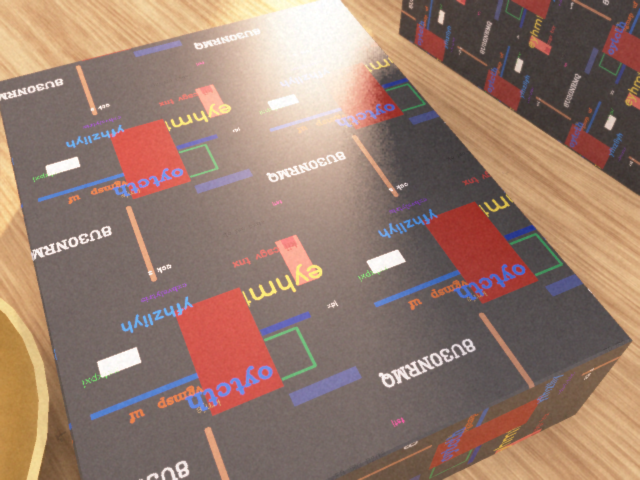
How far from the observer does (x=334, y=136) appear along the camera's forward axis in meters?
0.254

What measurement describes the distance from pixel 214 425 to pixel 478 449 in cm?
9.3

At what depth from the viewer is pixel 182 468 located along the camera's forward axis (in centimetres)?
17.2

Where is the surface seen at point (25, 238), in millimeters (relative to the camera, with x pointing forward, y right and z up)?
(296, -137, 1)

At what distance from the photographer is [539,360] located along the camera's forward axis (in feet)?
0.632

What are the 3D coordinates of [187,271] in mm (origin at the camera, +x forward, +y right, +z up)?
(213, -44, -11)

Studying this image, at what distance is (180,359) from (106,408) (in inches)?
0.97

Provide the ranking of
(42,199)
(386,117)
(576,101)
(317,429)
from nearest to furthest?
(317,429) < (42,199) < (386,117) < (576,101)

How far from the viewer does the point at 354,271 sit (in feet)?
0.699

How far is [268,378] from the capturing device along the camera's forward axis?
189 millimetres

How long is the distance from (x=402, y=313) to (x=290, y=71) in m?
0.130

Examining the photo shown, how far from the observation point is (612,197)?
31.2 centimetres

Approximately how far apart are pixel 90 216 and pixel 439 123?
0.458ft

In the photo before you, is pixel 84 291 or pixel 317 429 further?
pixel 84 291

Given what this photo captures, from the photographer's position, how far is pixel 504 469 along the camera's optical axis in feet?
0.755

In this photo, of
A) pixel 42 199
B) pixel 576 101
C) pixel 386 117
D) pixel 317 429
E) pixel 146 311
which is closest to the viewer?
pixel 317 429

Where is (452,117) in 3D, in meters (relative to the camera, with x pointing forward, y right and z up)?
(0.348, 0.072, 0.067)

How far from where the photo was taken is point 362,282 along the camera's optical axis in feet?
0.690

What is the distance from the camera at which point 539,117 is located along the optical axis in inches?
13.29

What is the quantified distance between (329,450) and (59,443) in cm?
11.7

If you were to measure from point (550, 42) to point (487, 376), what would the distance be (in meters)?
0.191

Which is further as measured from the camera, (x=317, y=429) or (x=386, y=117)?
(x=386, y=117)
